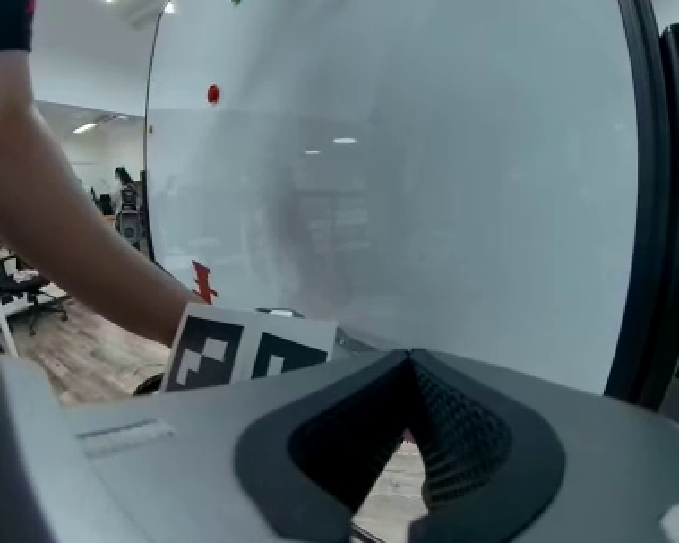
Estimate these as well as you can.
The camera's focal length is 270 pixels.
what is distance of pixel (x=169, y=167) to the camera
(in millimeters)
623 mm

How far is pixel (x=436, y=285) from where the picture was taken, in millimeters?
197 mm

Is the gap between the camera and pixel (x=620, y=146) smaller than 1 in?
no

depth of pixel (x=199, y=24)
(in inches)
16.3 in

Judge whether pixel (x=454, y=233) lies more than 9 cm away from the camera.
yes

